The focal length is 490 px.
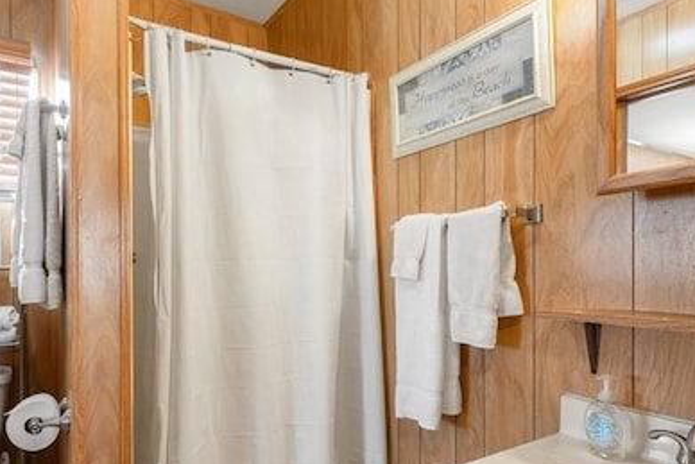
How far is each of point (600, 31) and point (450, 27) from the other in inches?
20.0

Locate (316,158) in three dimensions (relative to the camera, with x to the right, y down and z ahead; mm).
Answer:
(-117, -249, 1711)

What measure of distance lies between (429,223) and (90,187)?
2.99 ft

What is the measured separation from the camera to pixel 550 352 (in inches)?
49.4

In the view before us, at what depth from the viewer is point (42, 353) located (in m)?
1.87

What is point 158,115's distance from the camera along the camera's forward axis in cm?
141

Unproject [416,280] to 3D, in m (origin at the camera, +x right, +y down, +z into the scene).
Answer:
(0.20, 0.15, 1.48)

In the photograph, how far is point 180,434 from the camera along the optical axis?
53.3 inches

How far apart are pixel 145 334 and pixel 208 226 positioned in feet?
1.26

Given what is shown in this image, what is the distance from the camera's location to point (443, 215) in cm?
146

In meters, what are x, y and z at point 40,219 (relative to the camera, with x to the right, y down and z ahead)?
(-0.81, -0.03, 1.22)

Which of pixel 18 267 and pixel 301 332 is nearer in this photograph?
pixel 18 267

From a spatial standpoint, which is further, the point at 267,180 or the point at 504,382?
the point at 267,180

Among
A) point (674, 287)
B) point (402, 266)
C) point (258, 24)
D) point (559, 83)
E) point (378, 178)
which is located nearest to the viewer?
point (674, 287)

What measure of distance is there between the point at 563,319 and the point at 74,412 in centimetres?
113

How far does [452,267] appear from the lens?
138cm

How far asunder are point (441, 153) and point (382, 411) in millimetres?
902

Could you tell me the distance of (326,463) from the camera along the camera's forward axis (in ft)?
5.09

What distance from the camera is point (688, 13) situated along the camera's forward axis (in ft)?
3.41

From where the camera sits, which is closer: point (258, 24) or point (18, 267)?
point (18, 267)

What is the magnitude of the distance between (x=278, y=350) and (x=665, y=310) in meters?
1.06

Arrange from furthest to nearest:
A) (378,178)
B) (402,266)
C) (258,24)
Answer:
(258,24) > (378,178) > (402,266)

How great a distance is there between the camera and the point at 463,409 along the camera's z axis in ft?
4.81
